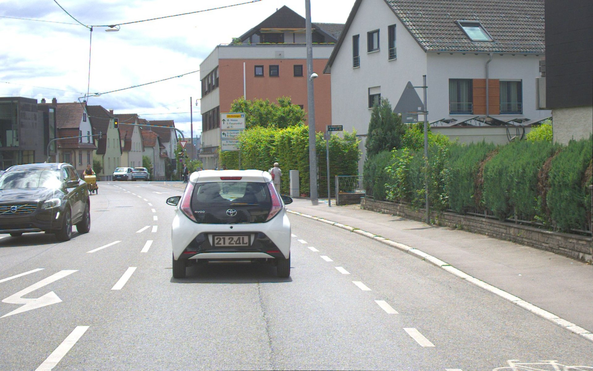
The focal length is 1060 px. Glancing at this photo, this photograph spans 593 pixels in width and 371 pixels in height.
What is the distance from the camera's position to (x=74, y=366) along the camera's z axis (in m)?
8.04

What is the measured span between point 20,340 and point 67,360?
1150 mm

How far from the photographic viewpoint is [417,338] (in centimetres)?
953

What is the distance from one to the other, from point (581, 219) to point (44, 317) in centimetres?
867

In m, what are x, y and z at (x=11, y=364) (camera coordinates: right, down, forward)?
(-2.18, 1.40, 8.13)

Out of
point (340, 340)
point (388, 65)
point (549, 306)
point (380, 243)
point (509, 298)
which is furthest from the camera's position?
point (388, 65)

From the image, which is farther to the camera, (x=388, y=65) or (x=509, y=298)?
(x=388, y=65)

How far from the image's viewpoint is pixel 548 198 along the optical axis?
17528 millimetres

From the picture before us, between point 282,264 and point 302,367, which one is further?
point 282,264

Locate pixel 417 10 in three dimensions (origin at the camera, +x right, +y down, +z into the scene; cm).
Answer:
(594, -818, 5110)

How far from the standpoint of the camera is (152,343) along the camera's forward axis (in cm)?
915

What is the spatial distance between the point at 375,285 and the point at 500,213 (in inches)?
301

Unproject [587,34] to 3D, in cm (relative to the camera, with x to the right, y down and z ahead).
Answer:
(724, -359, 2610)

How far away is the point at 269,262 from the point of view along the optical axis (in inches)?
535

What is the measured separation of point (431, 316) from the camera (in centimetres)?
1107

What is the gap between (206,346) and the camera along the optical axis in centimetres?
903

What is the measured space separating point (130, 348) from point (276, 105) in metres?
58.1

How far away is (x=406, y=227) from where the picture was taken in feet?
81.9

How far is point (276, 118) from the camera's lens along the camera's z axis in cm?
6649

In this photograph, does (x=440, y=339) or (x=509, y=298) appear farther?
(x=509, y=298)

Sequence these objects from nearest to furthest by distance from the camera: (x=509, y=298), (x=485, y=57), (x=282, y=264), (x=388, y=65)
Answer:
(x=509, y=298) < (x=282, y=264) < (x=485, y=57) < (x=388, y=65)

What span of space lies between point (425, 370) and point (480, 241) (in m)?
12.0

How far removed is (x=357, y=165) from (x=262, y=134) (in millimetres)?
13176
